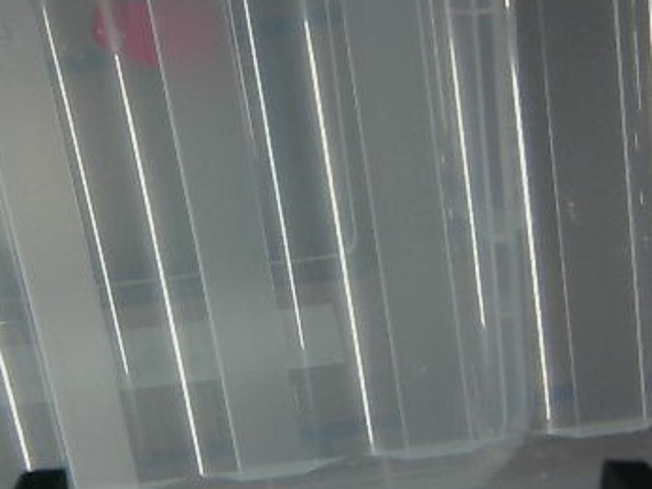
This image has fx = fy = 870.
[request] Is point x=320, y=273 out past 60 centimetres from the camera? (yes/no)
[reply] No.
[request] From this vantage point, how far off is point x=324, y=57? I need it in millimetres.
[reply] 282 millimetres.
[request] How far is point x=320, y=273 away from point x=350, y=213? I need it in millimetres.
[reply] 24 millimetres.
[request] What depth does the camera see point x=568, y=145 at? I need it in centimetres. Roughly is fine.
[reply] 30 centimetres.
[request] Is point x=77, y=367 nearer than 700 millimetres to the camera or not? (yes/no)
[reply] Yes.
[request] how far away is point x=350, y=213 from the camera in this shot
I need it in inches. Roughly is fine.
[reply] 12 inches.
